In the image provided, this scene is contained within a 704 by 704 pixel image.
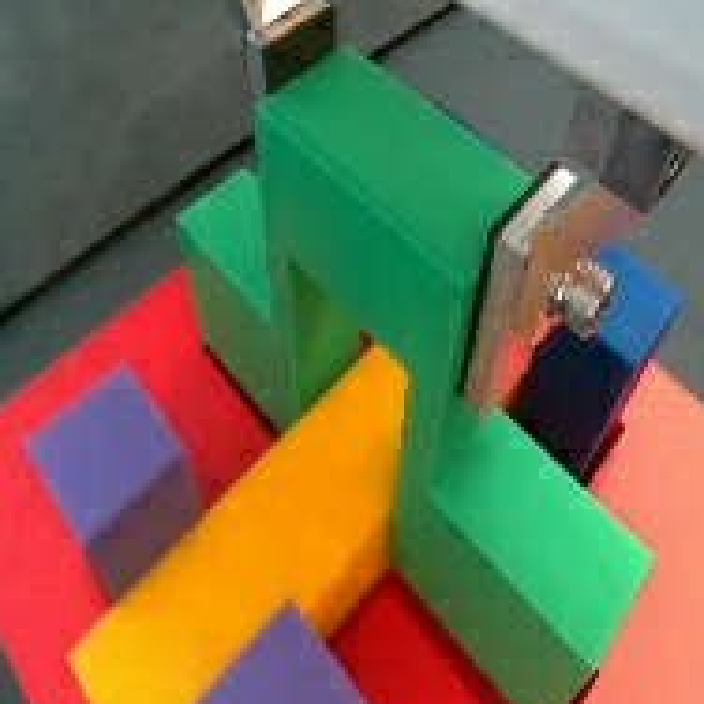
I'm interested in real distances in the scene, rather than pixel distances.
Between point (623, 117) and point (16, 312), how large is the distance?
0.312 meters

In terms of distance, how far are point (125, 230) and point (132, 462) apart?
0.227 meters

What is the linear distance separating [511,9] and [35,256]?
30.3 cm

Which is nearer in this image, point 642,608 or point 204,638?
point 204,638

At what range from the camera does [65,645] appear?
175mm

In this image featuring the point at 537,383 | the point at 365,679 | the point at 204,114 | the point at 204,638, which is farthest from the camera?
the point at 204,114

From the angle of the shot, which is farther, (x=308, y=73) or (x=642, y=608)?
(x=642, y=608)

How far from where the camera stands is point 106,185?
1.082ft

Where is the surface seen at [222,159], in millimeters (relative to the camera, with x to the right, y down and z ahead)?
(-82, -92, 379)

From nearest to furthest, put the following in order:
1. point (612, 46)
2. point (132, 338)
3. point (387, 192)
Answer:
point (612, 46), point (387, 192), point (132, 338)

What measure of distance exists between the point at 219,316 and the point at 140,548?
0.081 metres

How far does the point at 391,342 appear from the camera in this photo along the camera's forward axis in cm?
14.1

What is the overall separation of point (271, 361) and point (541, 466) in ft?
0.293

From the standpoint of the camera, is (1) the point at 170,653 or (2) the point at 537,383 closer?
(1) the point at 170,653

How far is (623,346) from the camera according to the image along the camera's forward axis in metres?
0.169

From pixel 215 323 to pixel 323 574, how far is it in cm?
9.2

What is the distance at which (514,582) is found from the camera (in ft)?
0.474

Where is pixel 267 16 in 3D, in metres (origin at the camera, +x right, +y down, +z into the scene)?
(-0.020, -0.061, 0.145)

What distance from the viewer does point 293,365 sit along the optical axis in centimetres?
18.5

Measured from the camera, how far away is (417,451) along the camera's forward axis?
0.497 ft

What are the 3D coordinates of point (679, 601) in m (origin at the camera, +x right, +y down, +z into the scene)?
(0.108, 0.062, 0.190)

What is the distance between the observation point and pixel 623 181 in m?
0.096

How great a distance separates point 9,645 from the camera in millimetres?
175
